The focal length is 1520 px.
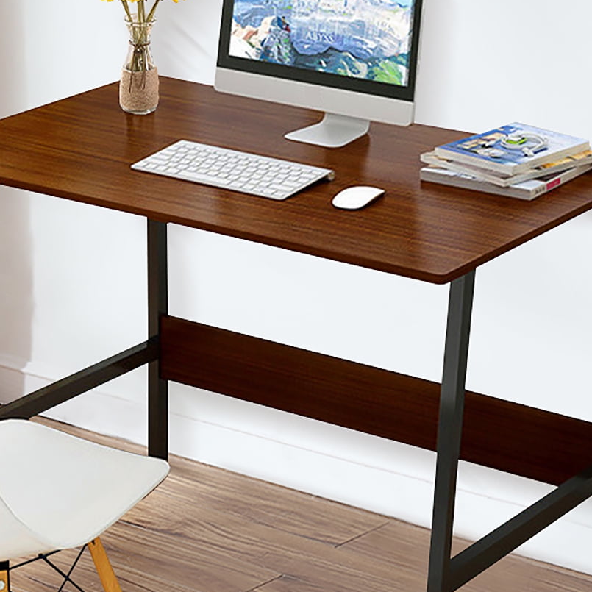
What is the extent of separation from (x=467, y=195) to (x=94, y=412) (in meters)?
1.27

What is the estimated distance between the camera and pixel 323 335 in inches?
114

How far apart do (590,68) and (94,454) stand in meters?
1.05

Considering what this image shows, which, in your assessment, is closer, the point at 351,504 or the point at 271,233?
the point at 271,233

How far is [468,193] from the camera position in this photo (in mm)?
2271

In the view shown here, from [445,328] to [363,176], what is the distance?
1.49 ft

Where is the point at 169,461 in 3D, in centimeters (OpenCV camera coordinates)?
(-26, 34, 312)

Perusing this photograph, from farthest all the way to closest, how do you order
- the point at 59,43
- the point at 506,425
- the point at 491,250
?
the point at 59,43
the point at 506,425
the point at 491,250

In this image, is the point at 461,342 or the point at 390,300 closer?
the point at 461,342

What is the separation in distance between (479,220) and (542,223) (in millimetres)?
89

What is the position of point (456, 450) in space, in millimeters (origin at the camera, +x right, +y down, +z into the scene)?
(226, 217, 2136)

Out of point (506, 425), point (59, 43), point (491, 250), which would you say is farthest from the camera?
point (59, 43)

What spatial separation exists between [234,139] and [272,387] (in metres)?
0.53

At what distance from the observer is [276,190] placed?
2.25m

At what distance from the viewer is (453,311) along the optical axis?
6.84 ft

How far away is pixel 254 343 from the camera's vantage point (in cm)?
281

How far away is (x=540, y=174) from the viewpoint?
2.26m

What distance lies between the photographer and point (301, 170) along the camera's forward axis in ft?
7.61

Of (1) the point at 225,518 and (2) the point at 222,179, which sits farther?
(1) the point at 225,518

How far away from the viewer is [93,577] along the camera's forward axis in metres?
2.63

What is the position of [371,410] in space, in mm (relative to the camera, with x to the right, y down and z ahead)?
(134, 203, 2685)

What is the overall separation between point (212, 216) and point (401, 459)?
35.4 inches

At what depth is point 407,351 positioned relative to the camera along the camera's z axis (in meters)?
2.80
